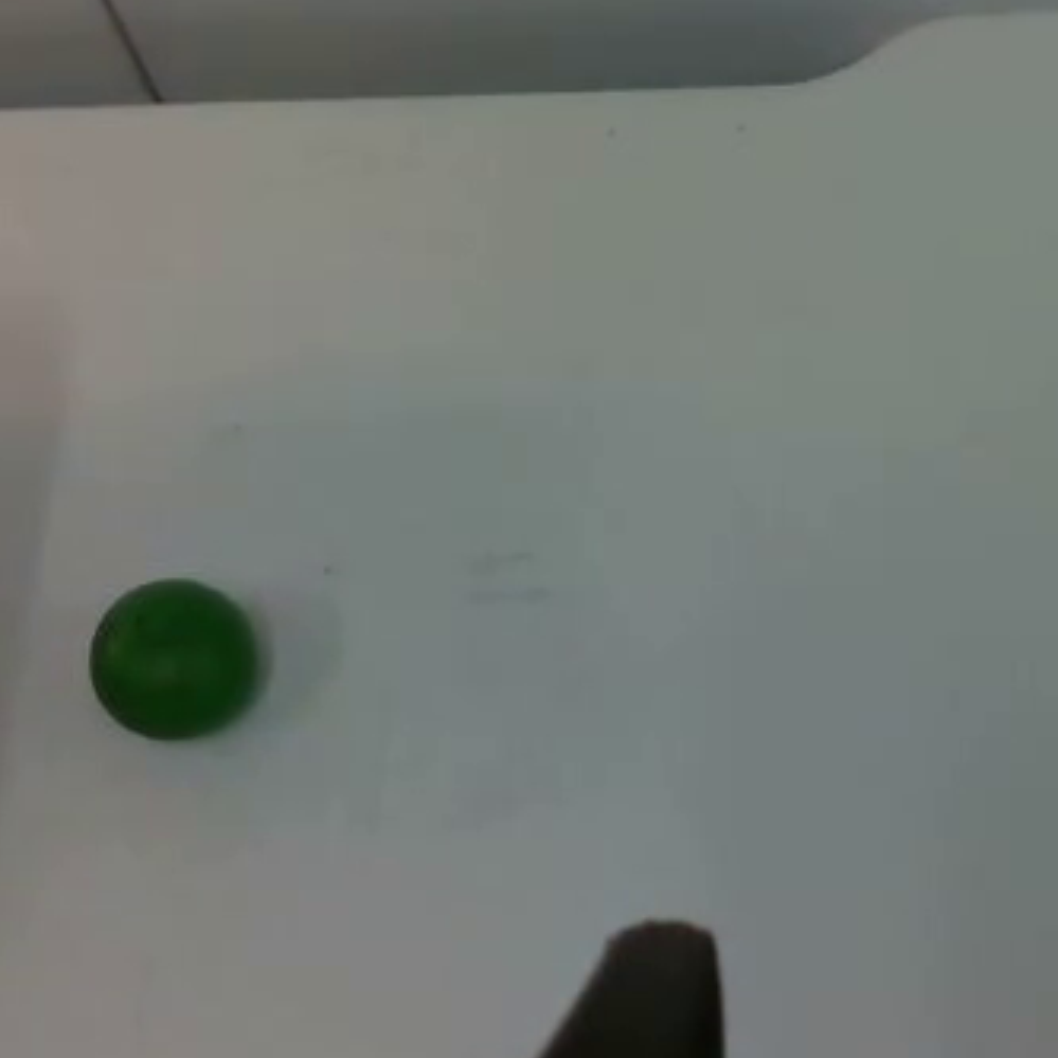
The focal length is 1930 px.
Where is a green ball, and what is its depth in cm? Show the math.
Position in the image: (176, 671)
Endpoints: (174, 579), (174, 738)
Size in the image = 738 - 579 = 159 px
True size ~ 4.3 cm
Distance = focal length * true size / size in the image = 1930 * 4.3 / 159 = 52.2 cm
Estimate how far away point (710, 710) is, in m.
0.540
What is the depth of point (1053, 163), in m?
0.639
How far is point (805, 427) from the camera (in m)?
0.590
